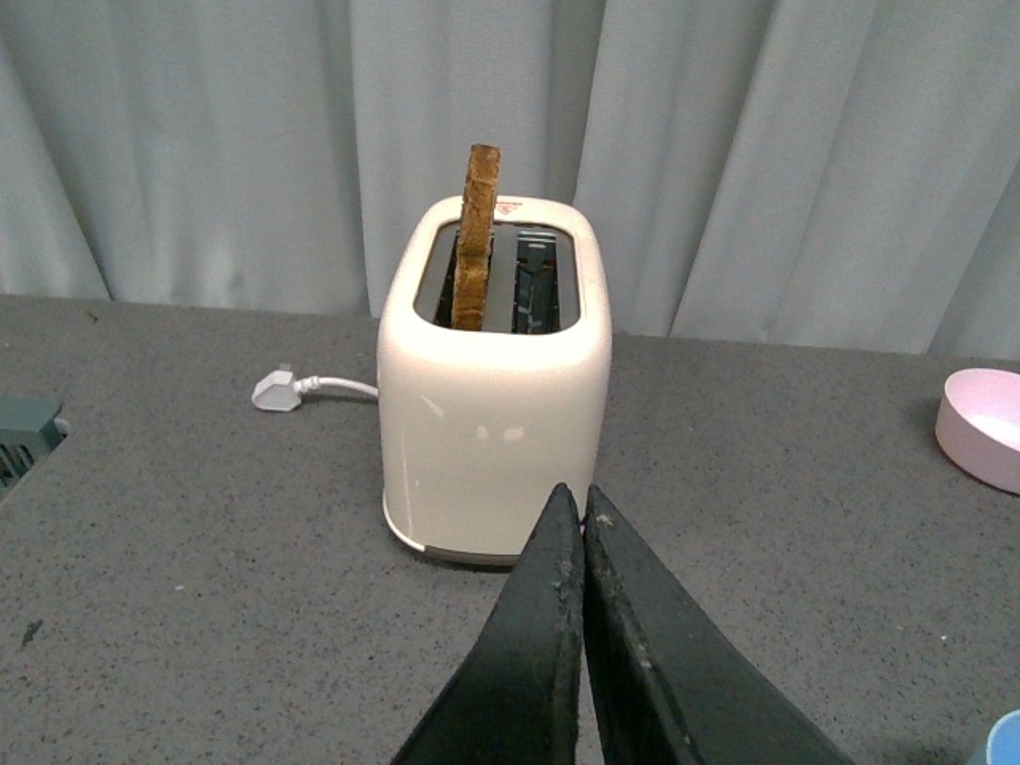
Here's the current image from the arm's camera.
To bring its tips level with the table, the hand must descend 25.2 cm.
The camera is 32.7 cm above the table.
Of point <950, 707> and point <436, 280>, point <950, 707> is lower.
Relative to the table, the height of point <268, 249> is 6.6 cm.
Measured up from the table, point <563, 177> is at 14.9 cm.
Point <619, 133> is 19.6 cm above the table.
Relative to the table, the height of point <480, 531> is 4.1 cm.
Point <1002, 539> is 0.0 cm above the table.
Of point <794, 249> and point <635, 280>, point <635, 280> is lower.
